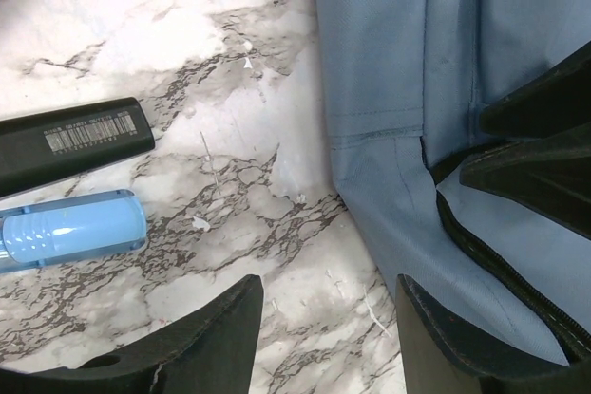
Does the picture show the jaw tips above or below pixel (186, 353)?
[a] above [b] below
a

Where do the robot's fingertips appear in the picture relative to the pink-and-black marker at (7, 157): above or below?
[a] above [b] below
b

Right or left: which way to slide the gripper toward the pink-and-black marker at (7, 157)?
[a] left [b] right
a

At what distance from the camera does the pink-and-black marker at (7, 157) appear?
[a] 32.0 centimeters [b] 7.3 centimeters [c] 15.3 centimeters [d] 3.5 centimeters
c

